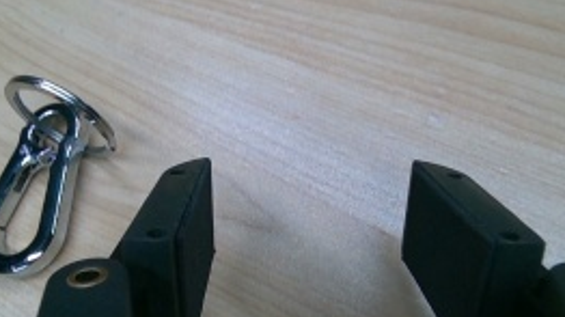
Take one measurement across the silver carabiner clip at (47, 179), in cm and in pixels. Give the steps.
Actual size: about 4.9 cm
Edges: (28, 272), (66, 90)
Apparent size = sqrt((66 - 28)^2 + (272 - 90)^2) = 186 px
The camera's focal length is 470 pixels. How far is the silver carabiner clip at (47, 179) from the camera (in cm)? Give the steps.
Depth = focal length * actual size / apparent size = 470 * 4.9 / 186 = 12.4 cm
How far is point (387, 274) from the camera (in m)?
0.112
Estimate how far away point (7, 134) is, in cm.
13.7
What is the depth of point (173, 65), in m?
0.143
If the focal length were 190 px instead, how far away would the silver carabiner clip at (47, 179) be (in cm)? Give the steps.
Depth = focal length * actual size / apparent size = 190 * 4.9 / 186 = 5.0 cm
